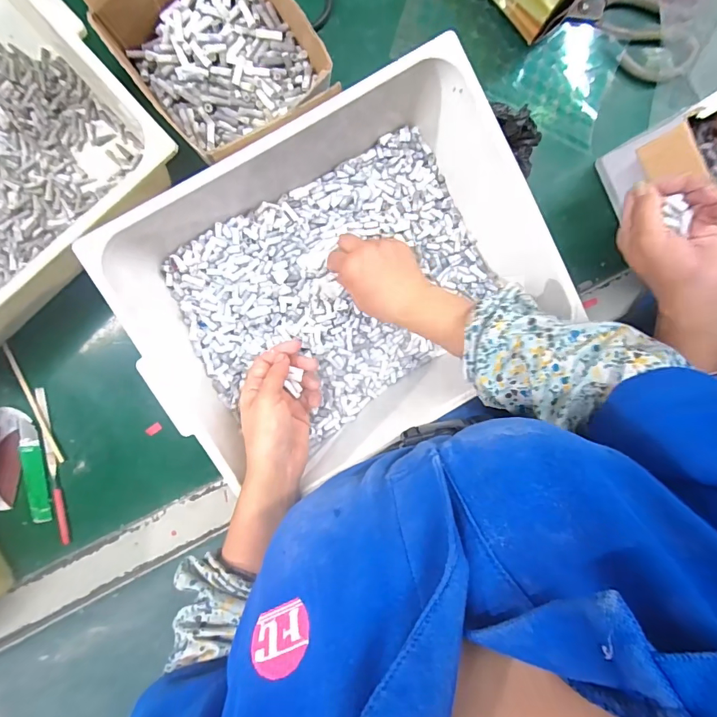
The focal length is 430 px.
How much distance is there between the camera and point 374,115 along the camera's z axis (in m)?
0.445

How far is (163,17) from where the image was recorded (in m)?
0.360

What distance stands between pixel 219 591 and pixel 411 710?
216mm

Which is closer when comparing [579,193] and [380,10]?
[380,10]

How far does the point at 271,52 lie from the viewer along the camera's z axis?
371mm

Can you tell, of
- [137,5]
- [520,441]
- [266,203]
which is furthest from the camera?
[266,203]

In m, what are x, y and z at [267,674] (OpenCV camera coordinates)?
(-0.040, 0.139, 0.189)

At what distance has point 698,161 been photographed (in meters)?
0.377

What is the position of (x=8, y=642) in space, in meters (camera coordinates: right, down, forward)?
(-0.412, 0.334, 0.506)

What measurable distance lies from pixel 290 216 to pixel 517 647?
0.420 meters

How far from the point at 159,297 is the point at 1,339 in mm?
176

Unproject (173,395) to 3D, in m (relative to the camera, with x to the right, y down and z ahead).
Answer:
(-0.161, 0.032, 0.375)

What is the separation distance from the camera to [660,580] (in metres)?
0.151

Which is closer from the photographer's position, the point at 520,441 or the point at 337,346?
the point at 520,441

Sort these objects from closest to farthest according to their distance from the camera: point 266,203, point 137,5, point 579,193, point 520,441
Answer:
1. point 520,441
2. point 137,5
3. point 266,203
4. point 579,193

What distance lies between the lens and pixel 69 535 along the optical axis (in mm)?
498

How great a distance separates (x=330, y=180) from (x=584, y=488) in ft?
1.280

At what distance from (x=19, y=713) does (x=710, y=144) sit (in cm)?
106.0

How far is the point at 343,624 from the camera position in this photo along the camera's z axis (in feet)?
0.613

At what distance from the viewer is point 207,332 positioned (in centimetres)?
43.6

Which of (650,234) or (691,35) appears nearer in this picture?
(650,234)

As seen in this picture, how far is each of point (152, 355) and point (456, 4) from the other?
480mm

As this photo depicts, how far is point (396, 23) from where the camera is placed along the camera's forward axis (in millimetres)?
457
